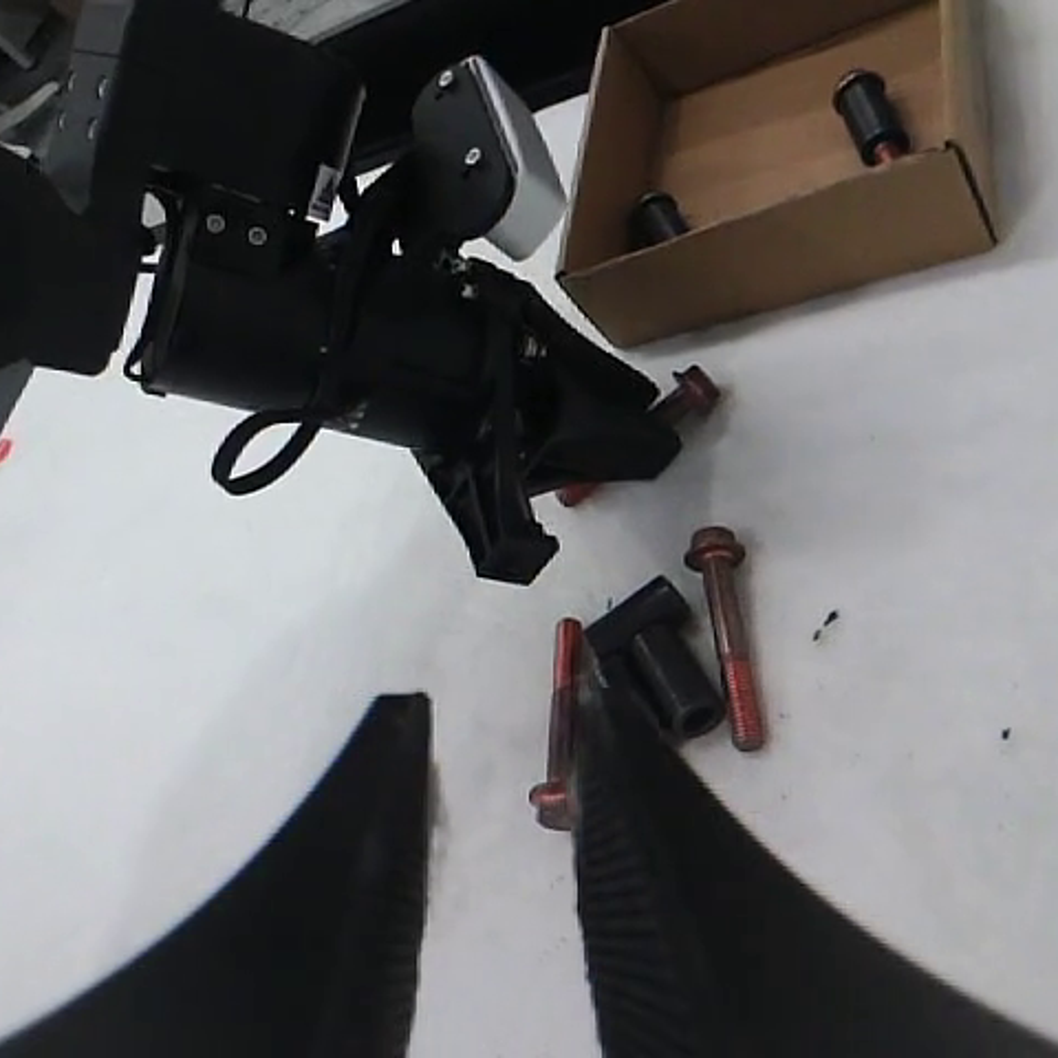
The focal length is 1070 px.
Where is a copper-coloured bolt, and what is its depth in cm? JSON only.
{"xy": [549, 794], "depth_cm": 35.2}
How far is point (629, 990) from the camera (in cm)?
8.8
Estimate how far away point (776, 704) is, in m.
0.333
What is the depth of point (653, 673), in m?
0.345
